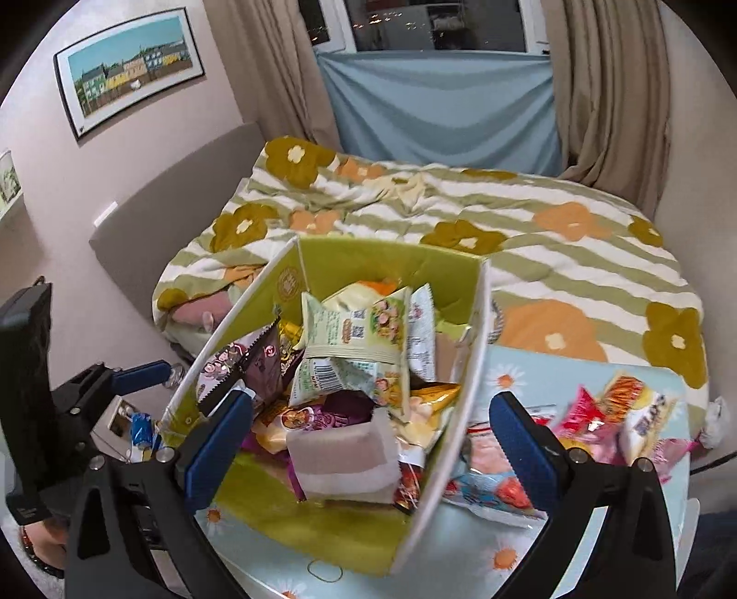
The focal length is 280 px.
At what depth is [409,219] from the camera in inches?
34.65

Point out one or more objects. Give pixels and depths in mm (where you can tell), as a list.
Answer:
- pale green packet (355, 329)
- green box (323, 258): 368 mm
- daisy-print table (506, 558)

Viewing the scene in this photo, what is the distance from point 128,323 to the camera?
0.859 m

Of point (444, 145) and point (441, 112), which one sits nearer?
point (441, 112)

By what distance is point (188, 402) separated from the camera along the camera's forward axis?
240 millimetres

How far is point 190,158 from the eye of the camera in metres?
0.941

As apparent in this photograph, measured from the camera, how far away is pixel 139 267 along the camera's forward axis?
842 mm

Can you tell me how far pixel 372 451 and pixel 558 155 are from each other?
1503mm

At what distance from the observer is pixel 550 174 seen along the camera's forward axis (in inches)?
43.86

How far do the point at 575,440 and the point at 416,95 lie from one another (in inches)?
57.60

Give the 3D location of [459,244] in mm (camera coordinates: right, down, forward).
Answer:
(252, -192, 744)

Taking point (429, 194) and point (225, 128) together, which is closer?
point (429, 194)

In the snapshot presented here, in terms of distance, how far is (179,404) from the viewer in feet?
0.760

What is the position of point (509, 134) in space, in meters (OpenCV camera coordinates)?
(0.695, -0.887, 1.062)

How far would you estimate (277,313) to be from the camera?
14.19 inches

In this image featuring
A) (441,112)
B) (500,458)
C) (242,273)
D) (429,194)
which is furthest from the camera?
(441,112)

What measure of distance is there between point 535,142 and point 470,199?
0.672m

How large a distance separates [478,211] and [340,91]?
0.996m
